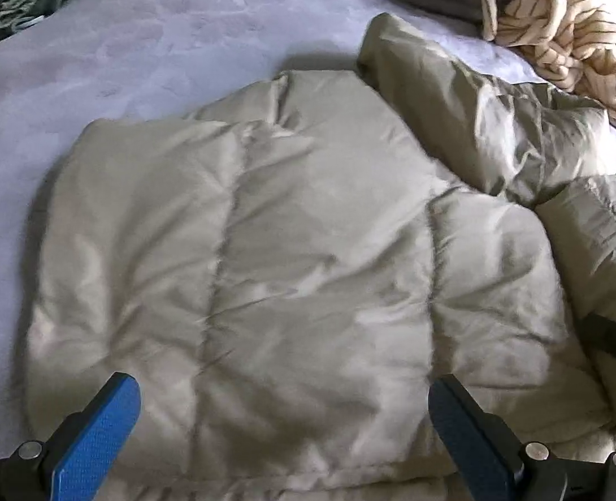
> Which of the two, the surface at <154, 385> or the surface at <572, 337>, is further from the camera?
the surface at <572, 337>
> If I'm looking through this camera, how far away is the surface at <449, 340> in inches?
5.6in
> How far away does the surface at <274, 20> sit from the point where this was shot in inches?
11.7in
